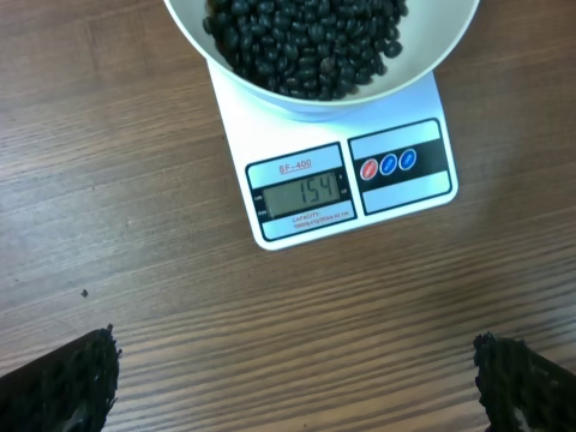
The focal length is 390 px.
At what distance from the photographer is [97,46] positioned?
0.286 m

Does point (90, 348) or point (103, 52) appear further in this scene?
point (103, 52)

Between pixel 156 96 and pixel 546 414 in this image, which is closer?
pixel 546 414

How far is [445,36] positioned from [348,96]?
0.066 meters

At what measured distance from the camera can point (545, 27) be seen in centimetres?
29.8

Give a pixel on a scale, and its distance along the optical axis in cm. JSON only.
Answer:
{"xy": [241, 132], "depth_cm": 26.5}

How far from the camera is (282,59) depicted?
0.757 ft

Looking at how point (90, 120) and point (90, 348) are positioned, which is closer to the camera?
point (90, 348)

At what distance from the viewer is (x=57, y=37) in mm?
285

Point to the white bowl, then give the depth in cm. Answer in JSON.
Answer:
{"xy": [439, 54], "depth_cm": 19.0}

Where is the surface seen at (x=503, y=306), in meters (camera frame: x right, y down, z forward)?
(0.168, 0.070, 0.293)

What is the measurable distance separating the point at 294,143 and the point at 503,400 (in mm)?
207

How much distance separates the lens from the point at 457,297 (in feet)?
0.958

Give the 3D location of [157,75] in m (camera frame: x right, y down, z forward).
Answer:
(-0.094, -0.102, 0.287)

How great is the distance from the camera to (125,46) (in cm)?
28.6

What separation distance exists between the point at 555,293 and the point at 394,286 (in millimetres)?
131

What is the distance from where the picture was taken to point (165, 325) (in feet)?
0.932

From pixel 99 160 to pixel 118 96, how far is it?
48 mm

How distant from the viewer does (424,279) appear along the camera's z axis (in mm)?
291
